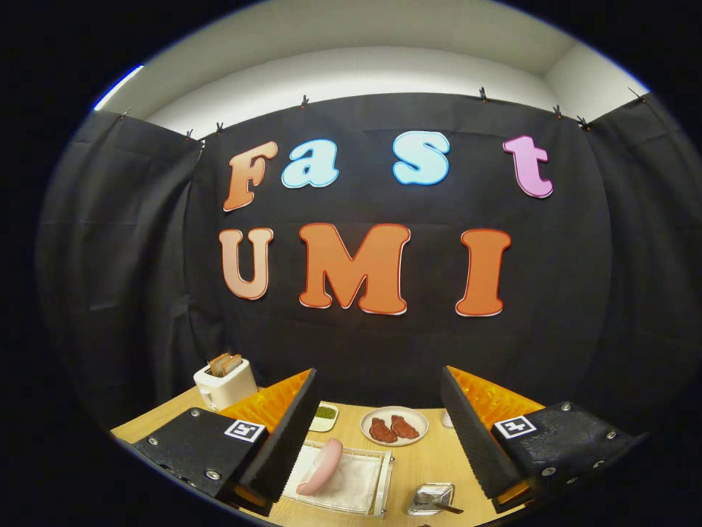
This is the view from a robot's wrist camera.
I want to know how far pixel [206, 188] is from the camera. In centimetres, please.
Its depth is about 94 centimetres.
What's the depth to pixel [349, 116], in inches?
Maybe 29 inches.
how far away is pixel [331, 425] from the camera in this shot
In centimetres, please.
The depth is 52 centimetres.
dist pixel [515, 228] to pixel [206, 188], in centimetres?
126 centimetres or so.
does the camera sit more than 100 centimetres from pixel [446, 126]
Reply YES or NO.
NO
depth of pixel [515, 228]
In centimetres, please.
About 58 centimetres from the camera.
